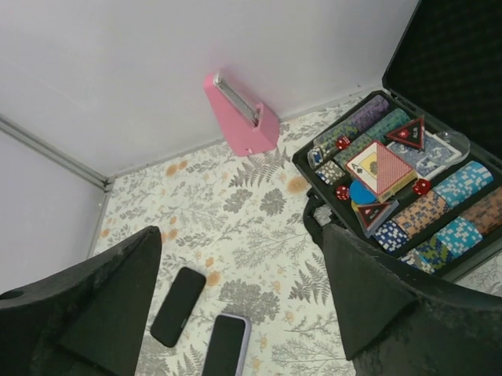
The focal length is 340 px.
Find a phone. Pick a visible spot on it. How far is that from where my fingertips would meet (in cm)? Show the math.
Where the fingertips would meet: at (241, 233), depth ≈ 14.9 cm
Phone: at (183, 294), depth ≈ 68.2 cm
Forward = object depth - fingertip depth = 68.2 - 14.9 = 53.3 cm
Right of the fingertips ≈ -12.0 cm
Down from the fingertips ≈ 18.8 cm
Distance = √(forward² + right² + down²) = √(53.3² + (-12.0)² + 18.8²) = 57.8 cm
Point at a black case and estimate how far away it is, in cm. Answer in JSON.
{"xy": [478, 74], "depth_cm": 46.8}
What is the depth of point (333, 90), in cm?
72.4
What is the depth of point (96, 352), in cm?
8.6
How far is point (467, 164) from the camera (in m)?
0.463
